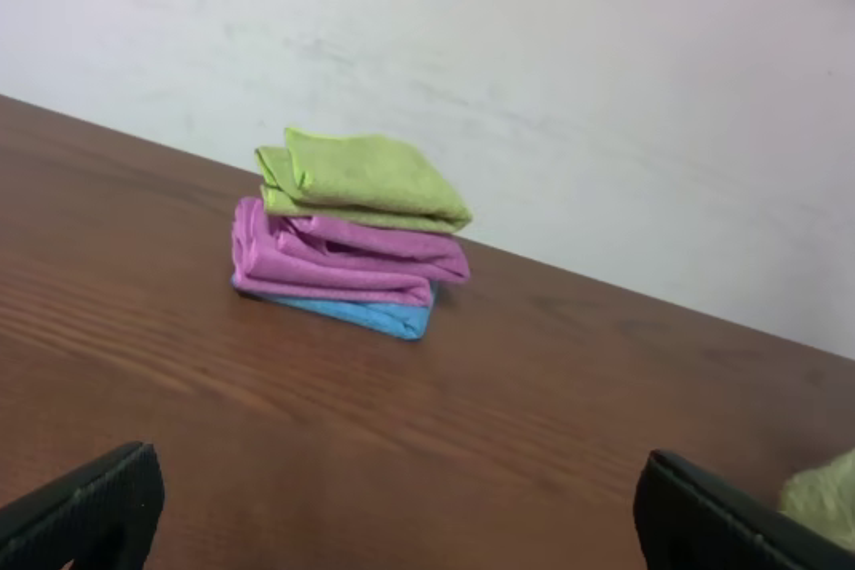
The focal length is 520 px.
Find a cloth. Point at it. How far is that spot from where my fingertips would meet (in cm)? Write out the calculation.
Where the fingertips would meet: pixel (391, 471), depth ≈ 9.5 cm
Cloth: pixel (365, 181), depth ≈ 38.6 cm
Forward = object depth − fingertip depth = 38.6 − 9.5 = 29.1 cm
Right of the fingertips ≈ -2.2 cm
Down from the fingertips ≈ -11.3 cm
Distance = √(forward² + right² + down²) = √(29.1² + (-2.2)² + (-11.3)²) = 31.3 cm
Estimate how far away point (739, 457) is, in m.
0.413
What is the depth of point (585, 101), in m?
0.571
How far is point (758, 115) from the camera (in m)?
0.563
